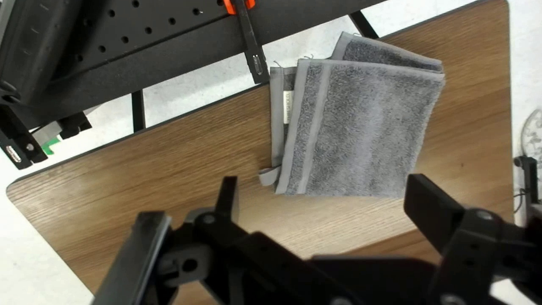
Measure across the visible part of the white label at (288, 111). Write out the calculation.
Actual size ≈ 3.7 cm
Edge pixels: (288, 90), (288, 123)
Size in the image = 123 − 90 = 33 px
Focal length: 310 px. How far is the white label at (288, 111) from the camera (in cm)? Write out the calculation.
Depth = focal length × actual size / size in the image = 310 × 3.7 / 33 = 34.8 cm
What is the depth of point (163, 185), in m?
0.398
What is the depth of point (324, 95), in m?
0.335
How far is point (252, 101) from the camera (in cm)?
36.3
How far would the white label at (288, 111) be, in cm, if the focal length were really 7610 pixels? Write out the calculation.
Depth = focal length × actual size / size in the image = 7610 × 3.7 / 33 = 853.2 cm
